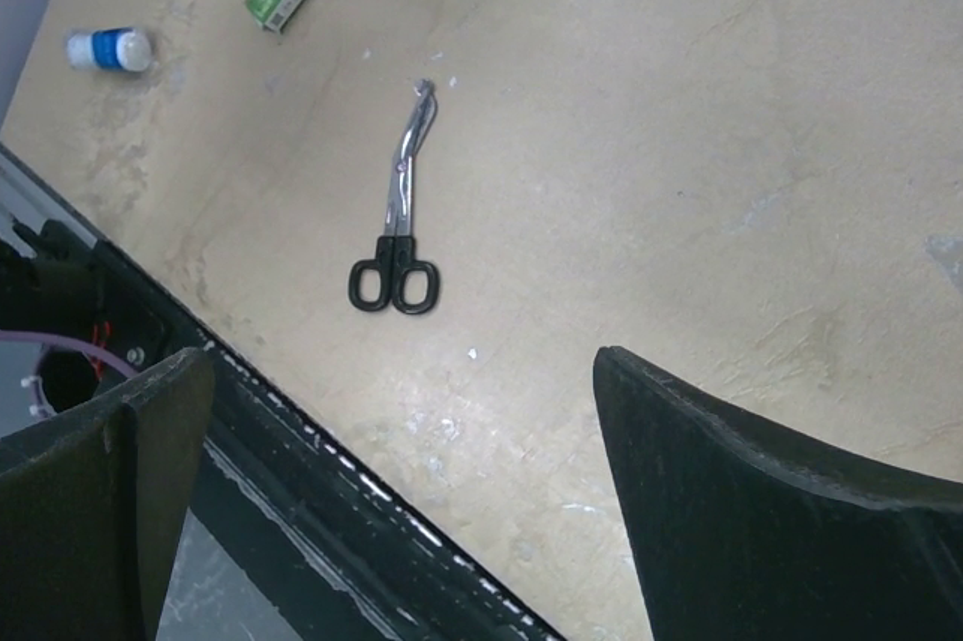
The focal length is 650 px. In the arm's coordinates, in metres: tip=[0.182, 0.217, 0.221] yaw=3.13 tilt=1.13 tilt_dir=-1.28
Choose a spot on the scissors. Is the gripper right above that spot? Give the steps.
Scissors: at (399, 229)
Where the gripper would land: (627, 375)
Offset right in the image ≈ -0.132 m
Offset up in the image ≈ 0.090 m
Image right, in the arm's axes = (cos(yaw), sin(yaw)) = (cos(3.13), sin(3.13)) = (-1.000, 0.012)
Image up, in the arm's axes = (-sin(yaw), cos(yaw)) = (-0.012, -1.000)
Move = offset right · image right + offset up · image up = -0.132 · (-1.000, 0.012) + 0.090 · (-0.012, -1.000) = (0.131, -0.092) m
Target = tip + move = (0.182, 0.217) + (0.131, -0.092) = (0.313, 0.125) m
Distance to move = √(0.131² + (-0.092)²) = 0.160 m
Lined up (within 0.02 m)? 0.160 ≥ 0.02, so no
